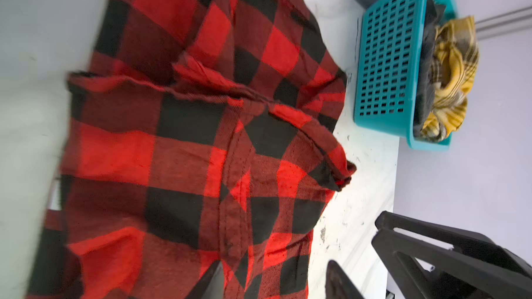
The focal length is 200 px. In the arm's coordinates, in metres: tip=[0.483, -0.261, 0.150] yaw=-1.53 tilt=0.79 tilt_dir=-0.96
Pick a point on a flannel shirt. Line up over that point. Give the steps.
Flannel shirt: pixel (182, 156)
Spot straight below the gripper: (206, 221)
Offset right in the image ≈ -0.016 m
Offset up in the image ≈ 0.049 m
Image right, in the arm's axes = (cos(yaw), sin(yaw)) = (cos(-1.53), sin(-1.53)) = (0.041, -0.999)
Image up, in the arm's axes = (-sin(yaw), cos(yaw)) = (0.999, 0.041)
Move = offset right · image right + offset up · image up = -0.016 · (0.041, -0.999) + 0.049 · (0.999, 0.041) = (0.048, 0.018) m
New position = tip + move = (0.483, -0.261) + (0.048, 0.018) = (0.531, -0.243) m
Distance to move = √(0.048² + 0.018²) = 0.051 m
Lined up to begin with (within 0.02 m)? 0.051 ≥ 0.02, so no
